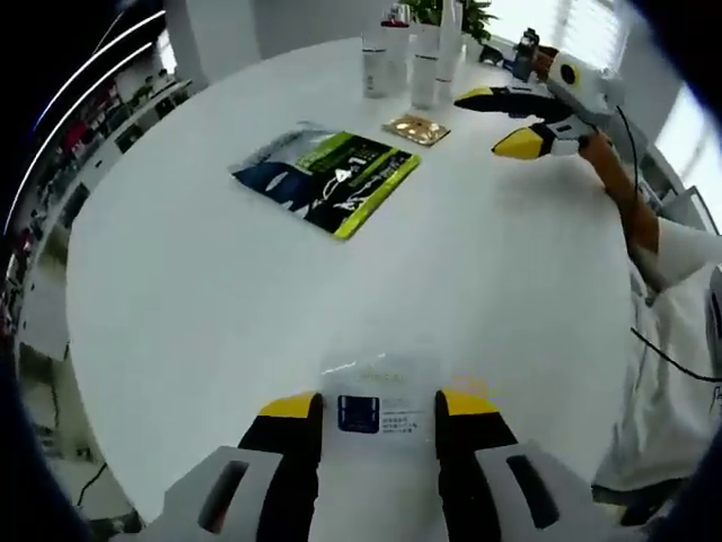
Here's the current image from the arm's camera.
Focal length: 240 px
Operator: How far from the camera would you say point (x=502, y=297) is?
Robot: About 147 mm.
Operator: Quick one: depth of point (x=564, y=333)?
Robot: About 135 mm.
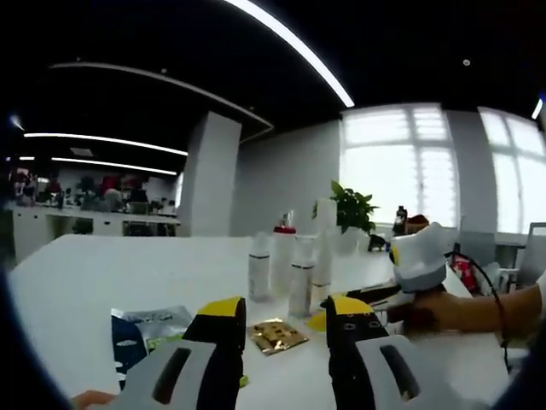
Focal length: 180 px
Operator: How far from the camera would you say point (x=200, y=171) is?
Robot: About 2688 mm.
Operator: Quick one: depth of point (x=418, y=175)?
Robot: About 1833 mm.
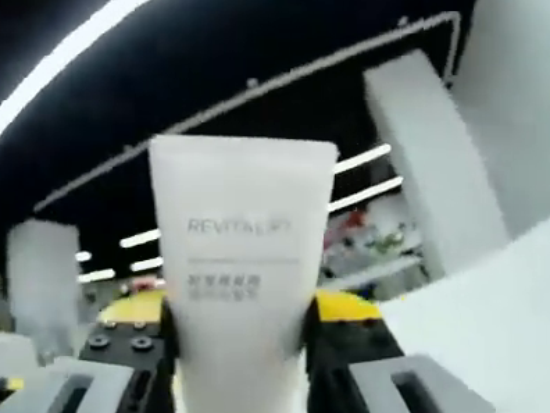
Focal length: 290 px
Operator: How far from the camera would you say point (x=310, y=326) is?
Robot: About 102 mm.
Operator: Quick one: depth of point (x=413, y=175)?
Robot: About 2477 mm.
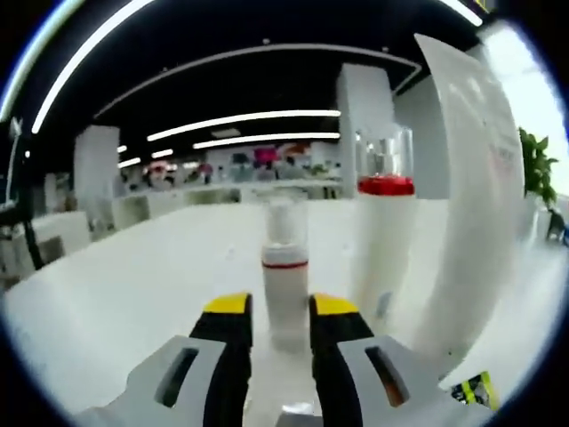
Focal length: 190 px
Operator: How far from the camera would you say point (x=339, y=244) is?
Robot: About 345 mm.
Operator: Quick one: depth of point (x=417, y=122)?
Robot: About 2396 mm.
